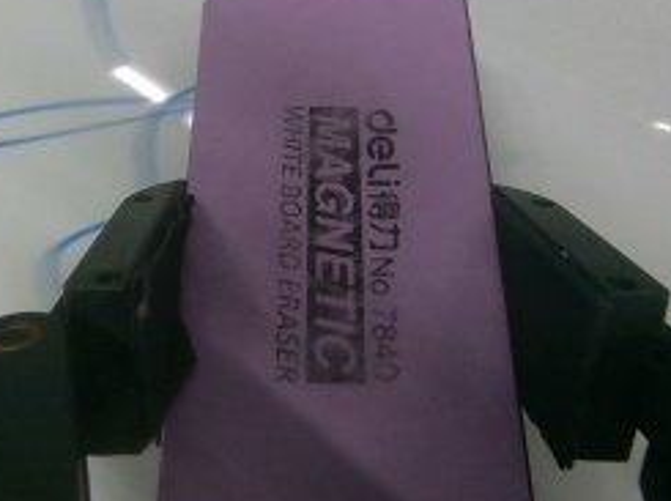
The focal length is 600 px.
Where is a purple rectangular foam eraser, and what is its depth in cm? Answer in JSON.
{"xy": [343, 425], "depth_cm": 7.5}
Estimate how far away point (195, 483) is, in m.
0.075
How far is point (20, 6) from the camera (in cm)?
15.0
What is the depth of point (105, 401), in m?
0.071
